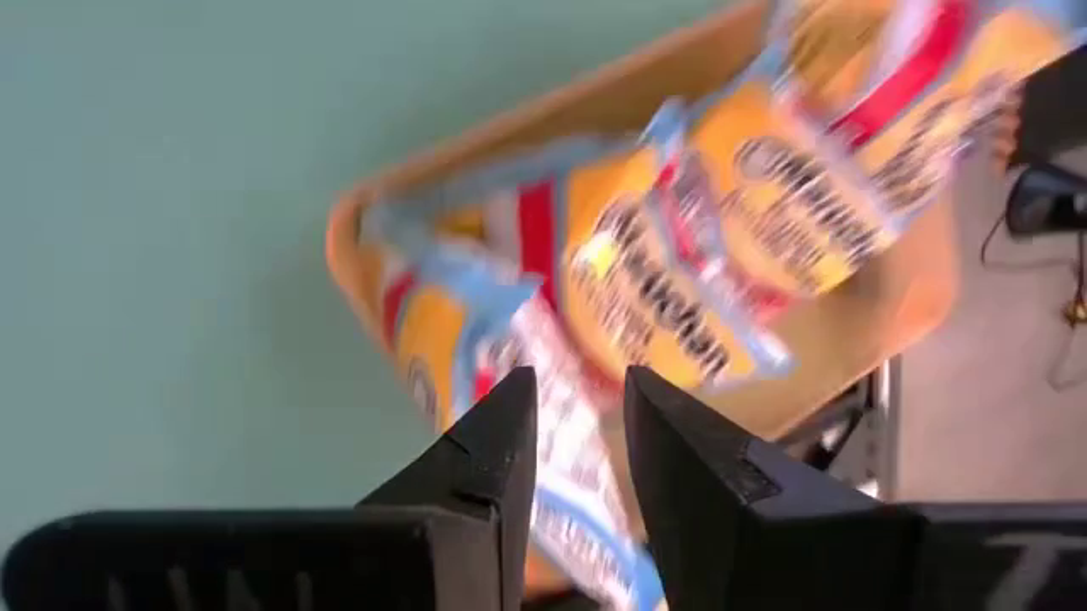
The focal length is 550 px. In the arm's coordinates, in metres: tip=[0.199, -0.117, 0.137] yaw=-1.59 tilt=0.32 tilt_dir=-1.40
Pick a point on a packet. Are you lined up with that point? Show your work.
Packet: at (462, 313)
Where the gripper would land: (496, 292)
Offset right in the image: about -0.012 m
Offset up in the image: about -0.006 m
Image right, in the arm's axes = (cos(yaw), sin(yaw)) = (cos(-1.59), sin(-1.59)) = (-0.019, -1.000)
Image up, in the arm's axes = (-sin(yaw), cos(yaw)) = (1.000, -0.019)
Move = offset right * image right + offset up * image up = -0.012 * (-0.019, -1.000) + (-0.006) * (1.000, -0.019) = (-0.006, 0.012) m
New position = tip + move = (0.199, -0.117) + (-0.006, 0.012) = (0.193, -0.105) m
Length of the move = sqrt((-0.006)^2 + 0.012^2) = 0.013 m
Lined up (within 0.02 m)? 0.013 < 0.02, so yes
